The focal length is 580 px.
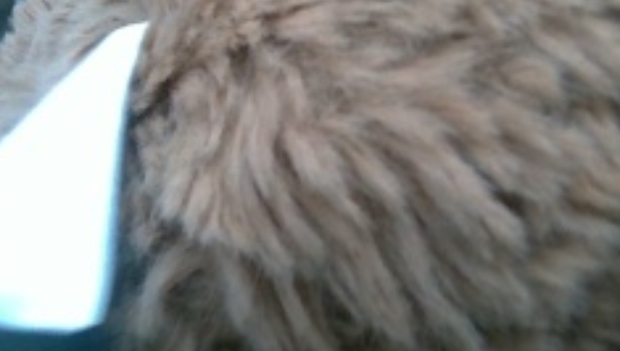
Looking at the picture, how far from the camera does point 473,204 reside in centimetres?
6.7

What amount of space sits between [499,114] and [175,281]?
0.148 feet

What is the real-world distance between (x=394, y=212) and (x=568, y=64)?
2.7 cm

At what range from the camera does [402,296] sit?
70 millimetres

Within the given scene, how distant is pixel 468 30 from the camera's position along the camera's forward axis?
0.228 ft

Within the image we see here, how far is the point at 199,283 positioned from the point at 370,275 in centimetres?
2.1

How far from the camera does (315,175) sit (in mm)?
70

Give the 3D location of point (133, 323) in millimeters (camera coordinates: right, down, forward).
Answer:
(-23, 19, 74)

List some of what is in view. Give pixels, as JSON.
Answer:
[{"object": "label", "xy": [32, 223]}]

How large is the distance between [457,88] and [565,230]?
0.069 ft

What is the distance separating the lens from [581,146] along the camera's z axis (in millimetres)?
68

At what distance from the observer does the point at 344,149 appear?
0.070 metres

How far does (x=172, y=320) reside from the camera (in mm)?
74

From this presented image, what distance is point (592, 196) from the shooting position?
2.67 inches

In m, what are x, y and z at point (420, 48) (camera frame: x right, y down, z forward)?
(0.014, -0.016, 0.071)
